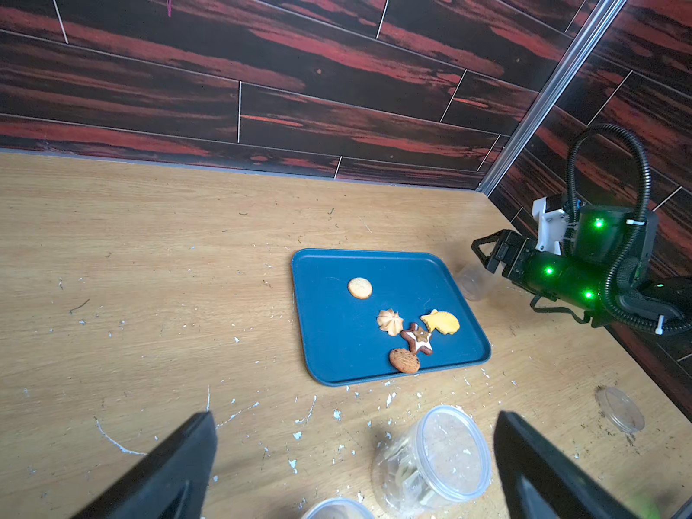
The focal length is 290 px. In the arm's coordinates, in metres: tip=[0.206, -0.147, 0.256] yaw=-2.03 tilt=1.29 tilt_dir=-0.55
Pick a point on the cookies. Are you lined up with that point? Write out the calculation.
Cookies: pixel (418, 337)
Spot straight below the gripper: below the picture
Error right in the picture ~ 0.180 m
Error up in the picture ~ 0.204 m
Picture right, in the arm's axes = (cos(yaw), sin(yaw)) = (cos(-2.03), sin(-2.03)) = (-0.443, -0.896)
Picture up, in the arm's axes = (-sin(yaw), cos(yaw)) = (0.896, -0.443)
Move = error right * picture right + error up * picture up = 0.180 * (-0.443, -0.896) + 0.204 * (0.896, -0.443) = (0.103, -0.252) m
Goal = tip + move = (0.206, -0.147) + (0.103, -0.252) = (0.309, -0.399) m
Distance to move = sqrt(0.103**2 + (-0.252)**2) = 0.272 m
Lined up (within 0.02 m)? 0.272 >= 0.02, so no
